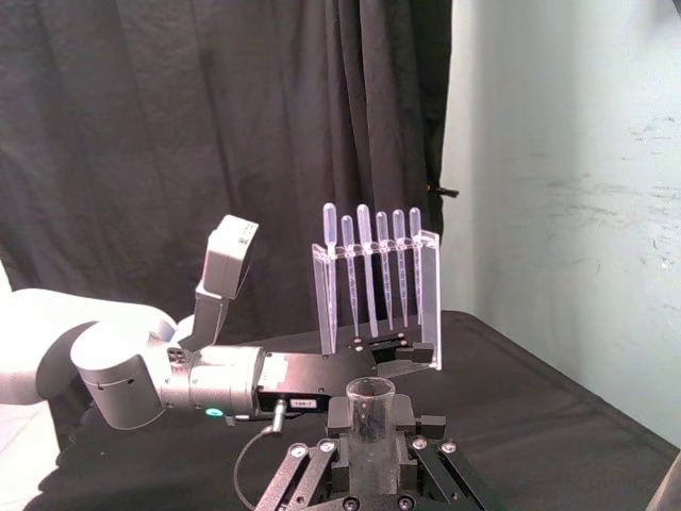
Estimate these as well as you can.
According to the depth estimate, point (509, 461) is 15.9 inches from the camera.
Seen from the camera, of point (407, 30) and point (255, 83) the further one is point (255, 83).
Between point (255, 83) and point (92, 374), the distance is 38.2 inches.
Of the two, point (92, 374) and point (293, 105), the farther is point (293, 105).
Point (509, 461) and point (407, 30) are 31.7 inches apart.
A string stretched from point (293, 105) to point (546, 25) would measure 24.5 inches.
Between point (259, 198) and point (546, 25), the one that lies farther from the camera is point (259, 198).
